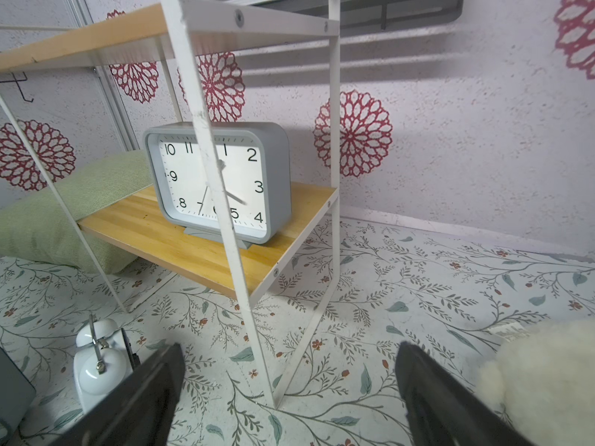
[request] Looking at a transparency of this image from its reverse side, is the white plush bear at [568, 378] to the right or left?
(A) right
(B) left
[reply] B
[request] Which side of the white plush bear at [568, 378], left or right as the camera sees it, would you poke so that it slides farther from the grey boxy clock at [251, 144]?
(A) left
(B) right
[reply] A
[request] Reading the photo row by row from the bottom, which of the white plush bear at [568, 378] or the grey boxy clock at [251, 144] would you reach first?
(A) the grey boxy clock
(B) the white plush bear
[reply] B
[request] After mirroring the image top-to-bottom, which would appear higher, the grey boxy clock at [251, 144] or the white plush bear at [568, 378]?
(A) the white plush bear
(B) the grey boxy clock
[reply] A
